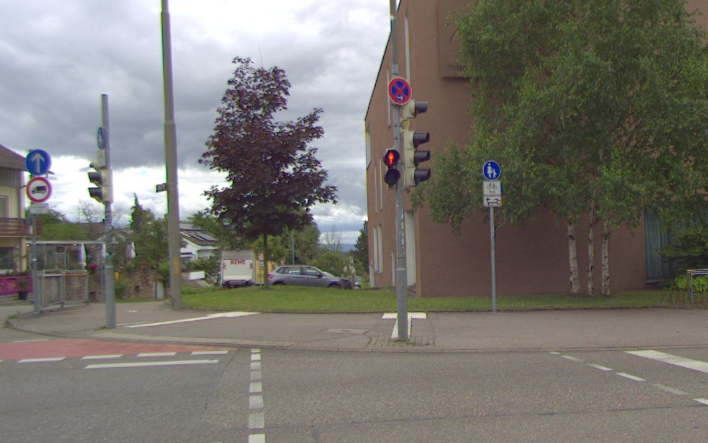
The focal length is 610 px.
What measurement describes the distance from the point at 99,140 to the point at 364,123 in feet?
95.1

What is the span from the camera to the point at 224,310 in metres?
14.1

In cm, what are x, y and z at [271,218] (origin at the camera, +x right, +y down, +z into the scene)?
(-269, -9, 2114)

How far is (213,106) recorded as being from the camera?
23296 mm

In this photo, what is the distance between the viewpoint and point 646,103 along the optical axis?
13094 mm

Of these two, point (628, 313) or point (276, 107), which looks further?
point (276, 107)

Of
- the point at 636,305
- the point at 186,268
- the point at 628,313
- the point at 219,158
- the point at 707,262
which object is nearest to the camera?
the point at 628,313

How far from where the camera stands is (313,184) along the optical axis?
2143 cm

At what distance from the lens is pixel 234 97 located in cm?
2207

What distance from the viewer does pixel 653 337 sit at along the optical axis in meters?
9.07

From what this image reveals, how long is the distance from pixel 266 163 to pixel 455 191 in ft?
27.3

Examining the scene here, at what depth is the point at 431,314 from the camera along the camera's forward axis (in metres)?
12.2

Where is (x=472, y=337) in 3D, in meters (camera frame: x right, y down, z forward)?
(1.88, 1.75, 9.48)

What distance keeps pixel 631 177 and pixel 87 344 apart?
1065 cm

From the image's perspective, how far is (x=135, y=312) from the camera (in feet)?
48.1

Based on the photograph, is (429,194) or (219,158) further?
(219,158)

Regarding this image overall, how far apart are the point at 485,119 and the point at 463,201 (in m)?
2.12

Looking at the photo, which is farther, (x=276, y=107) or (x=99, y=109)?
(x=276, y=107)

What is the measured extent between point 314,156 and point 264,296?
8671 mm

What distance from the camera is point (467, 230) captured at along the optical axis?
19.0 meters

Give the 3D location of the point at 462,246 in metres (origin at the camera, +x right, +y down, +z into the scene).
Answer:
(3.44, 0.76, 18.92)

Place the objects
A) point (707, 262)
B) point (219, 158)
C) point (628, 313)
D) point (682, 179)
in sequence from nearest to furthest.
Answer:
point (628, 313), point (682, 179), point (707, 262), point (219, 158)

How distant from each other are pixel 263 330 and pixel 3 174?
37622mm
